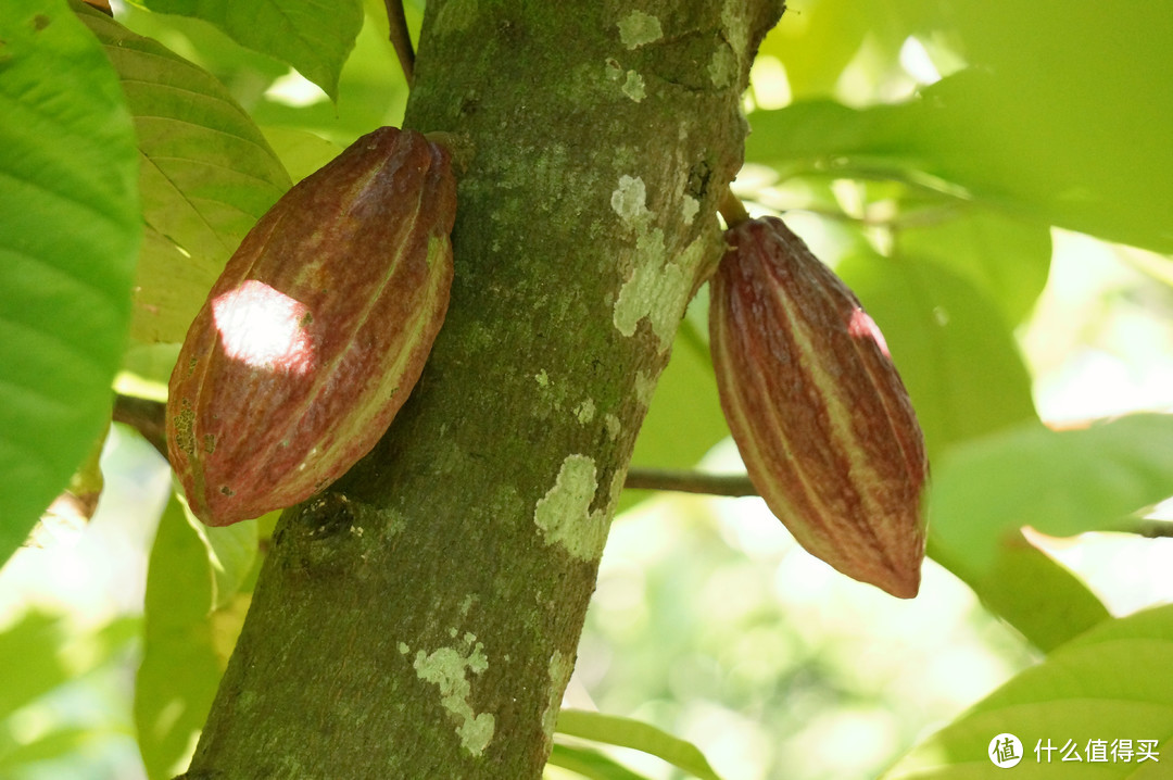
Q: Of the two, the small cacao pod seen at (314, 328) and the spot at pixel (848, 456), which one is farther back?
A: the spot at pixel (848, 456)
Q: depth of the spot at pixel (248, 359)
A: 60.5cm
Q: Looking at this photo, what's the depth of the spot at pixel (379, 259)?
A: 63.3cm
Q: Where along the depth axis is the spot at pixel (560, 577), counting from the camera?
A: 64.8cm
